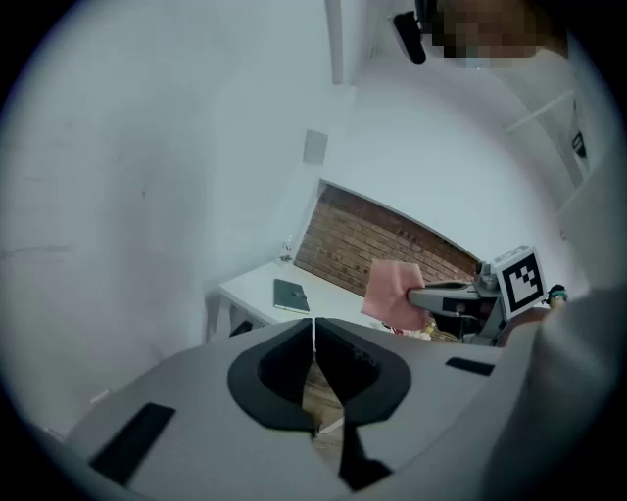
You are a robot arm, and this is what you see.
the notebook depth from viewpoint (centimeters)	59.1
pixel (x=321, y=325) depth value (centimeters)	9.5
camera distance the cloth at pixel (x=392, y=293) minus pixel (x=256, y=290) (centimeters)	-34.0
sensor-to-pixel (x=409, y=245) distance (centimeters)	110.9
